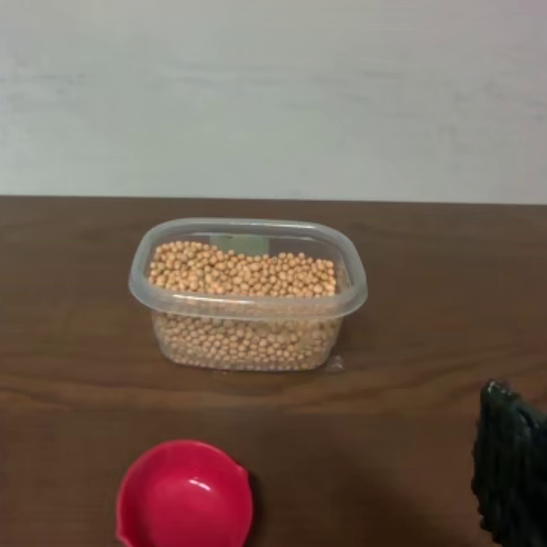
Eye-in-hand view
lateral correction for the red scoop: Left.
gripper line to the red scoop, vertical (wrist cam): Down: 141 mm.
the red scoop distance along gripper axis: 112 mm.
